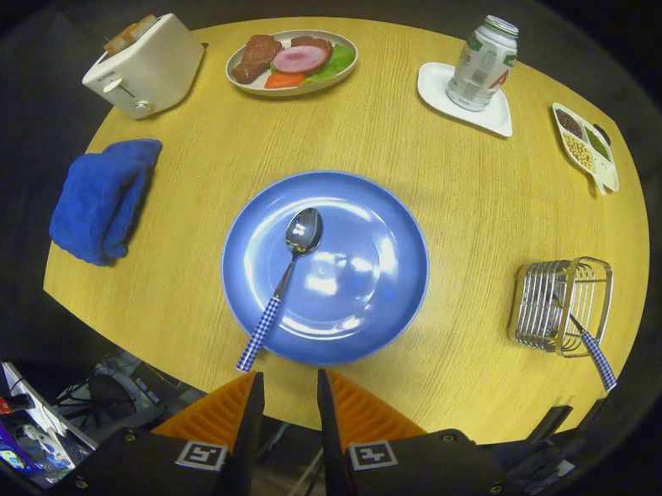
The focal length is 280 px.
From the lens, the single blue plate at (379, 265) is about 27.5 cm away.
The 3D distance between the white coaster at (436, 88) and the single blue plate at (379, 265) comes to 30.8 cm.
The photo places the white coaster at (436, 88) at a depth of 31.4 cm.
